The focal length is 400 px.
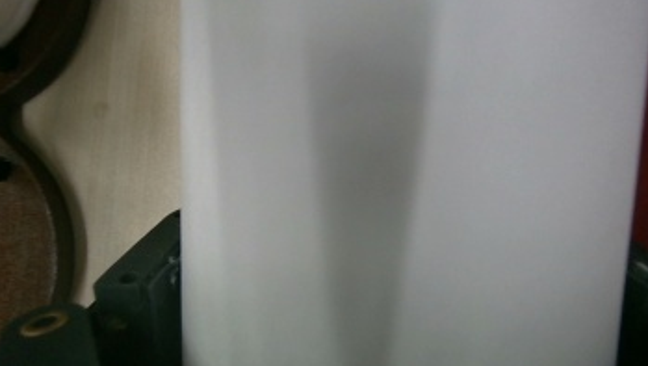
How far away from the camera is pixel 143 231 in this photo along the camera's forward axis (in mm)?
150

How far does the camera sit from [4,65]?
0.139m

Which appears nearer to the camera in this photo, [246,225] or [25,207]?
[246,225]

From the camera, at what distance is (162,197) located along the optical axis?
151 mm

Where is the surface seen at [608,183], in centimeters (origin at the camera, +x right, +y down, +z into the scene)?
(3.6, 0.0, 5.0)

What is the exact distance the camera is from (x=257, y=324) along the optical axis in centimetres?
5.2

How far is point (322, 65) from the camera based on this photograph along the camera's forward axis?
46 mm

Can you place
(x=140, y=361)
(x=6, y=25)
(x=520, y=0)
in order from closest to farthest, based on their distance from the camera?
(x=520, y=0)
(x=140, y=361)
(x=6, y=25)

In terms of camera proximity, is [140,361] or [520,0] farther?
[140,361]

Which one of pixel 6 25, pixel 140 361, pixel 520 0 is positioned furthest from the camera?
pixel 6 25

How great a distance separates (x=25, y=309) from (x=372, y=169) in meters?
0.145

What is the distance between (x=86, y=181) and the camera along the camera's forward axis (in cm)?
15.1

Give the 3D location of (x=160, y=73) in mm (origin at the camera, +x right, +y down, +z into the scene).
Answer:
(-62, -41, 155)

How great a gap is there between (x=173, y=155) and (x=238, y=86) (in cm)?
11.3

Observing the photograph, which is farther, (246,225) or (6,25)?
(6,25)

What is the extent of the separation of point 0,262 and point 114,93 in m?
0.070

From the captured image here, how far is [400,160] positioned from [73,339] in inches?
1.98

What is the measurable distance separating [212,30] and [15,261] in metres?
0.133

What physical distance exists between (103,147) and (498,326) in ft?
0.492

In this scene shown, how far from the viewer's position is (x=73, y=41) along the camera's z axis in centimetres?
15.2

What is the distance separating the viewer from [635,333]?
2.31 inches

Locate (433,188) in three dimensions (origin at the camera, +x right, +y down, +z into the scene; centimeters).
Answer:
(1.3, 0.1, 4.6)

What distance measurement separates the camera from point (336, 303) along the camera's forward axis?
0.161ft
